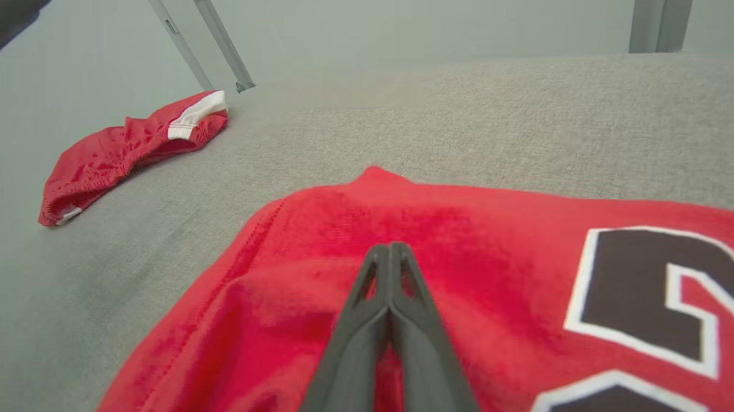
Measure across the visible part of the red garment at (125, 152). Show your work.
True span ≈ 22.4 cm
Opposite edges: (44, 197), (224, 98)
Apparent span = sqrt((224 - 44)^2 + (197 - 98)^2) = 205 px
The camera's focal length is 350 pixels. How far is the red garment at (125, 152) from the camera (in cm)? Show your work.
Distance from the camera = focal length * true span / apparent span = 350 * 22.4 / 205 = 38.2 cm
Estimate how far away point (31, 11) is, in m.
0.205
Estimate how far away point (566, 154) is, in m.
0.194
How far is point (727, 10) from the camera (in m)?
0.426
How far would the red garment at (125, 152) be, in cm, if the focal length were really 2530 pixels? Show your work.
Distance from the camera = focal length * true span / apparent span = 2530 * 22.4 / 205 = 276.4 cm
